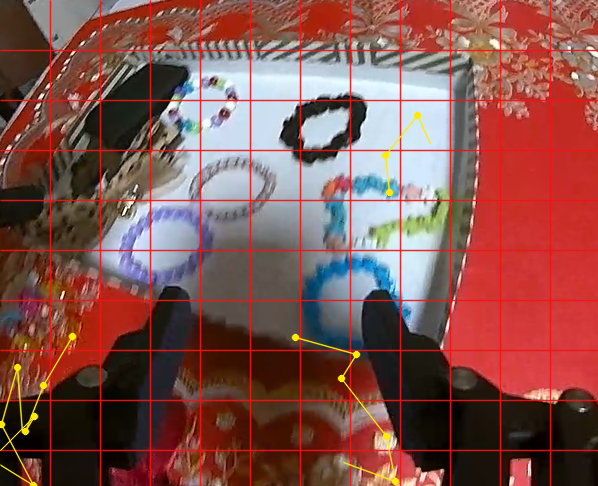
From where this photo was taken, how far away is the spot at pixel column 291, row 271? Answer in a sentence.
The camera is separated from the spot at pixel column 291, row 271 by 25.8 centimetres.
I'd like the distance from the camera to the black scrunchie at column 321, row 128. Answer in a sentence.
The black scrunchie at column 321, row 128 has a depth from the camera of 30.8 centimetres.
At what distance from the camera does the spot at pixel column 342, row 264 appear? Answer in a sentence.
Measured from the camera, the spot at pixel column 342, row 264 is 25.3 centimetres away.
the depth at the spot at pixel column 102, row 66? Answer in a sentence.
The camera sees the spot at pixel column 102, row 66 at a depth of 43.5 centimetres.
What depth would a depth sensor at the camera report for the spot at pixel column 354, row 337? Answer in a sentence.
The spot at pixel column 354, row 337 sits 22.9 centimetres from the camera.
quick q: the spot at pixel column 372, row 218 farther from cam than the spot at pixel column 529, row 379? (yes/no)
Yes
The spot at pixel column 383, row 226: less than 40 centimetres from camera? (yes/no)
Yes
